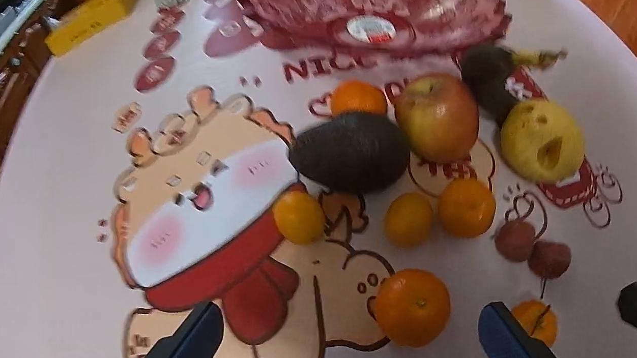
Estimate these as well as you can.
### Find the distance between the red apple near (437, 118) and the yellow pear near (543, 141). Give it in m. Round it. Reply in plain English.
Somewhere around 0.08 m.

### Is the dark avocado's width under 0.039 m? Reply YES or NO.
NO

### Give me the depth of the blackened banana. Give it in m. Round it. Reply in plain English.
Looks like 0.18 m.

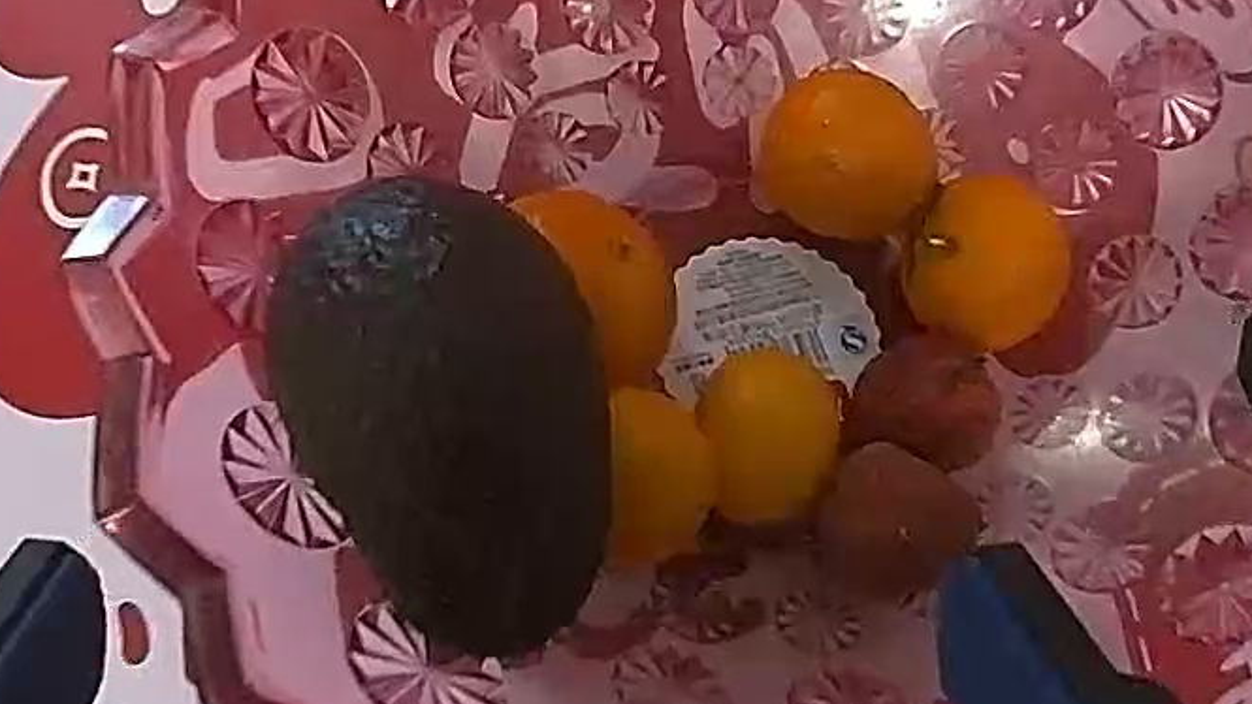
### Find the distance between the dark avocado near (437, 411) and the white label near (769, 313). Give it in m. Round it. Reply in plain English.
Somewhere around 0.11 m.

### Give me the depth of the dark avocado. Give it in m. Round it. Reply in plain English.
Looks like 0.18 m.

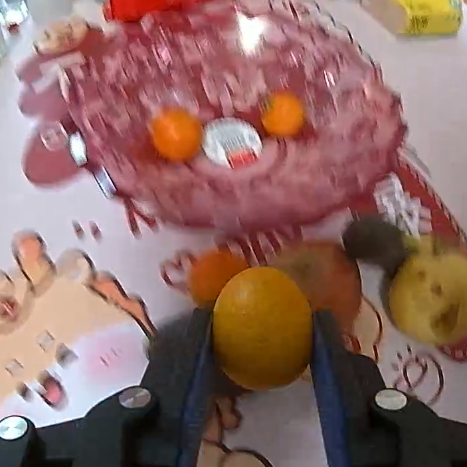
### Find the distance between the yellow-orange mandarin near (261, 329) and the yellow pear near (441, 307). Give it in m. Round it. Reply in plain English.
Somewhere around 0.18 m.

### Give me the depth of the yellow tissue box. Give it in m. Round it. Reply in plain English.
Looks like 0.50 m.

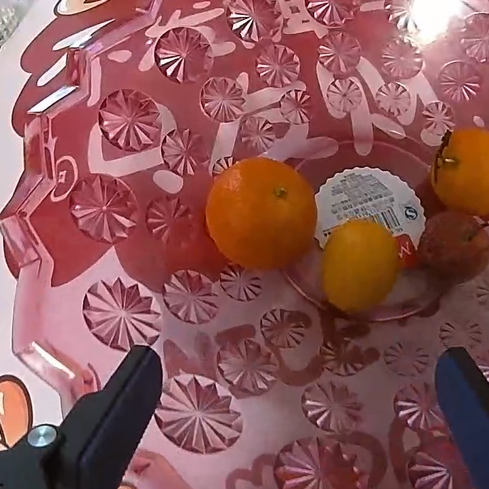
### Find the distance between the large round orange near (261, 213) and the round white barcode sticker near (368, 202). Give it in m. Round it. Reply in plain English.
Somewhere around 0.06 m.

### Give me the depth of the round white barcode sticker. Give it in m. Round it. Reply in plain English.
Looks like 0.19 m.

